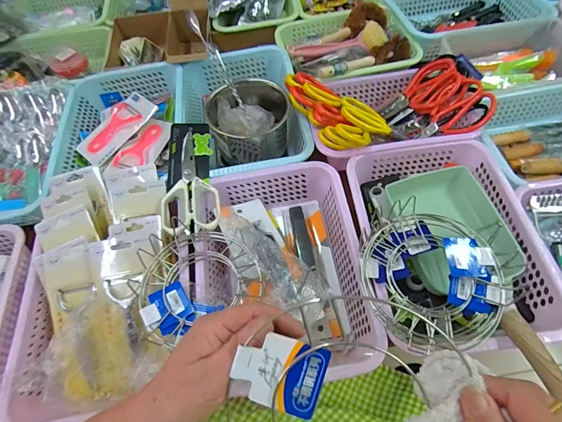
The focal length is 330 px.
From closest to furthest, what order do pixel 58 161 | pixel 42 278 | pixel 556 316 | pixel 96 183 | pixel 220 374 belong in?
pixel 220 374 < pixel 556 316 < pixel 42 278 < pixel 96 183 < pixel 58 161

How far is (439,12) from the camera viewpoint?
89.8 cm

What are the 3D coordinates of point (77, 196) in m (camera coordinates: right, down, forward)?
(-0.338, -0.024, 0.546)

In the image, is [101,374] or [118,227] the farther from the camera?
[118,227]

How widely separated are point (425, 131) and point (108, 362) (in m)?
0.66

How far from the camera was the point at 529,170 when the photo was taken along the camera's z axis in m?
0.60

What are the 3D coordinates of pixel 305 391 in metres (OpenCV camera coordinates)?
(0.017, 0.125, 0.229)

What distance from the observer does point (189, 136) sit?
623 mm

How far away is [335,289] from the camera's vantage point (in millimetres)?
544

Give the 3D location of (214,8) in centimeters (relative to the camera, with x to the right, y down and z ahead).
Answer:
(-17.8, -54.2, 87.9)

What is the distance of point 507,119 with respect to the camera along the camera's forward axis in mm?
686

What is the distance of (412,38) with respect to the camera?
75.3cm

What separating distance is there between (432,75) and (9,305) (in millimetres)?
847

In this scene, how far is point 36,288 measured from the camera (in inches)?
19.47

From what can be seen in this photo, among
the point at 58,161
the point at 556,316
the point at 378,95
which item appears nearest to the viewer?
the point at 556,316

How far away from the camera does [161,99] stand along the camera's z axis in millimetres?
760

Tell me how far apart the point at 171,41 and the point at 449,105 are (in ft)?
2.33

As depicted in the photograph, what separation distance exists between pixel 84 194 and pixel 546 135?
0.88 meters

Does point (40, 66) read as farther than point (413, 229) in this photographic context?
Yes

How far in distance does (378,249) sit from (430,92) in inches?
14.78

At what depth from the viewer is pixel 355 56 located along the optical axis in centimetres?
78.7

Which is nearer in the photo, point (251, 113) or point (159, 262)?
point (159, 262)

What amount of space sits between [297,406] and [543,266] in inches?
17.24
